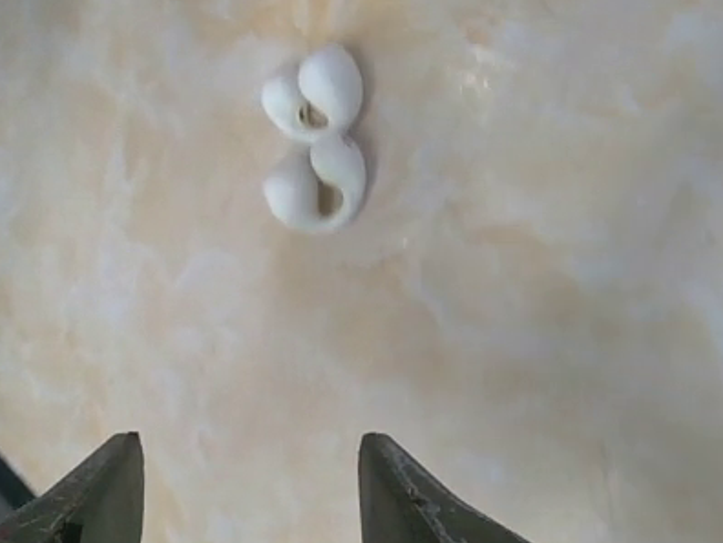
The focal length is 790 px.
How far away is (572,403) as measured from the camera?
7.22 inches

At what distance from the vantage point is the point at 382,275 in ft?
0.68

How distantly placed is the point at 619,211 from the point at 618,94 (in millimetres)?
24

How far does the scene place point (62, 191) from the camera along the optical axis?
0.27 metres

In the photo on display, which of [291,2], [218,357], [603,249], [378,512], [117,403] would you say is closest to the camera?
[378,512]

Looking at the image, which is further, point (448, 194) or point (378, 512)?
point (448, 194)

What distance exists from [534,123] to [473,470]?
0.08 m

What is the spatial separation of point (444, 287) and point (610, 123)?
52mm

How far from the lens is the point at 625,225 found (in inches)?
6.93

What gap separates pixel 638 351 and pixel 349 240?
0.251ft

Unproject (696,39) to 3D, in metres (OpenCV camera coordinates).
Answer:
(0.065, -0.045, 0.168)

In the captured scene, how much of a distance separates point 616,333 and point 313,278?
8.0cm

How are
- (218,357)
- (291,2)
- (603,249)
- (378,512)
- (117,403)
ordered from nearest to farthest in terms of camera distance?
(378,512) < (603,249) < (291,2) < (218,357) < (117,403)

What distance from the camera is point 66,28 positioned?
0.26 metres

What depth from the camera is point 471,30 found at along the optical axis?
19.1 centimetres

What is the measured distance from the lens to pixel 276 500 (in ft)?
0.75

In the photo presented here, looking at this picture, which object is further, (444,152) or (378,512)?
(444,152)

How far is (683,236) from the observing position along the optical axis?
17.0 centimetres

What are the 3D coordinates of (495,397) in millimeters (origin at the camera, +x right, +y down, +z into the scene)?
(32, 31, 193)

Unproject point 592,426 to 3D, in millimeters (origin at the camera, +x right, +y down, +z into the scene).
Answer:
(51, 35, 182)

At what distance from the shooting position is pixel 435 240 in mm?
199

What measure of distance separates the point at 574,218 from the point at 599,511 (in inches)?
2.60
